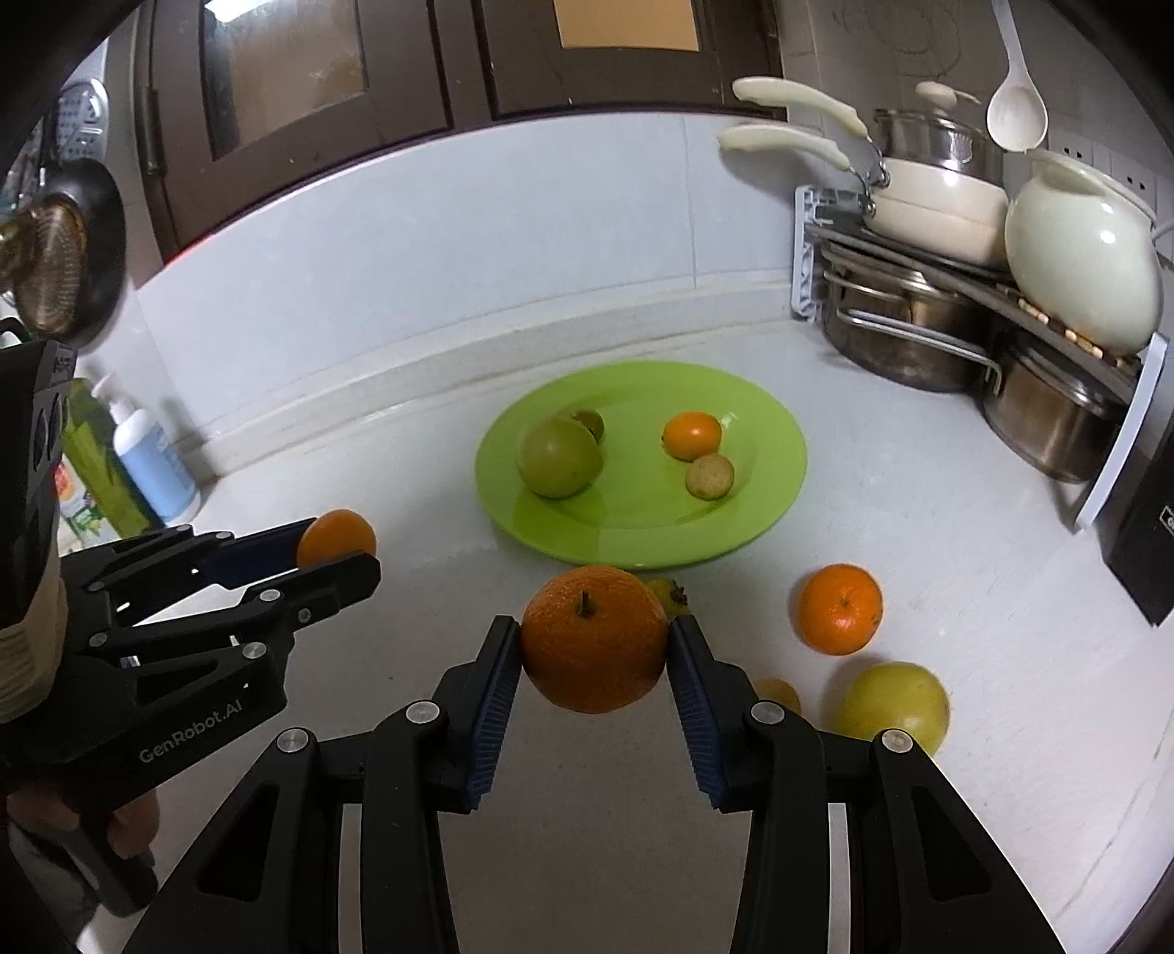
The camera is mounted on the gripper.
Q: I'm about to grab the big green fruit seen at <558, 456>. How wide is it?
(A) 4.9 centimeters
(B) 8.6 centimeters
(C) 15.4 centimeters
A: A
Q: how far away is the small brownish fruit seen at <709, 476> from the camera in this shot
(A) 25.1 centimeters
(B) 16.2 centimeters
A: A
Q: between the yellow-green fruit seen at <892, 705> and the small orange fruit seen at <692, 436> which is further from camera
(A) the yellow-green fruit
(B) the small orange fruit
A: B
Q: How far apart, point to point, are the small brownish fruit seen at <709, 476> and the big green fruit seen at <558, 456>?
(A) 8.6 centimeters
(B) 16.6 centimeters
A: A
Q: would the small brownish fruit seen at <709, 476> be more than 3.9 centimeters across
(A) Yes
(B) No
A: B
Q: For the mandarin and the green plate, which is farther from the camera?
(A) the green plate
(B) the mandarin
A: A
